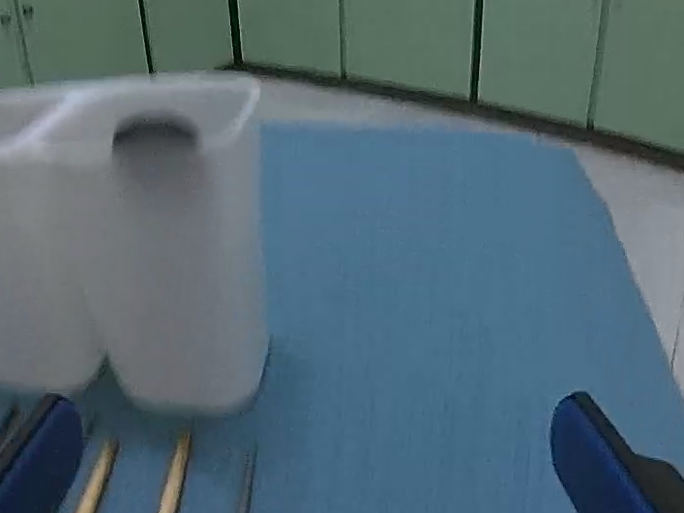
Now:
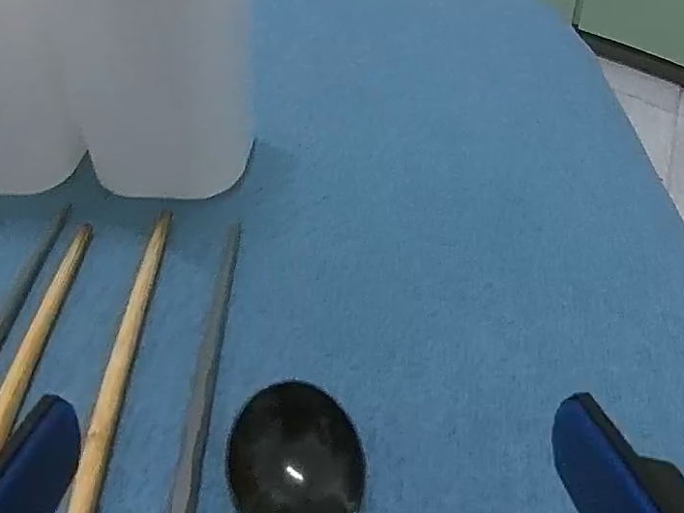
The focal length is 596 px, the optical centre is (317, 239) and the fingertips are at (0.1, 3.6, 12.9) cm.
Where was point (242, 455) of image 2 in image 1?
out of view
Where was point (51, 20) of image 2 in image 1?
[70, 252]
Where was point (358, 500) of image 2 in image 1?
out of view
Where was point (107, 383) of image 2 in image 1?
out of view
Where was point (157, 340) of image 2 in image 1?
out of view
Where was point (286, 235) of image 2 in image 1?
[301, 453]
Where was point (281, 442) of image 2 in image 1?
out of view
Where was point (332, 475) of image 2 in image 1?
out of view
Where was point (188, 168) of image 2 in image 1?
[207, 388]
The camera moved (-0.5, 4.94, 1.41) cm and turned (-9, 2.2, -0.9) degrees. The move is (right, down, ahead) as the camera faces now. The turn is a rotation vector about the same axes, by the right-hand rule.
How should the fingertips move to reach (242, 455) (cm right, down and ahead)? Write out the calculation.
Match in image 1: out of view, so can't triangulate
Estimated depth ≈ 13.6 cm
Right of the camera ≈ -1.8 cm
Down from the camera ≈ 5.2 cm
Offset = (right, down, depth) − fingertips = (-1.8, 5.2, 13.6) − (0.1, 3.6, 12.9) = (-1.9, 1.6, 0.7) cm
Is that point where the fingertips would close? maybe
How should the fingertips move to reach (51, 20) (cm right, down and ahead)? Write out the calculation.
Match in image 1: (70, 252)
Lens distortion: too large to triangulate
Estimated depth ≈ 18.9 cm
Right of the camera ≈ -9.6 cm
Down from the camera ≈ -7.9 cm
Offset = (right, down, depth) − fingertips = (-9.6, -7.9, 18.9) − (0.1, 3.6, 12.9) = (-9.7, -11.5, 6.0) cm
Is that point where the fingertips would close? no
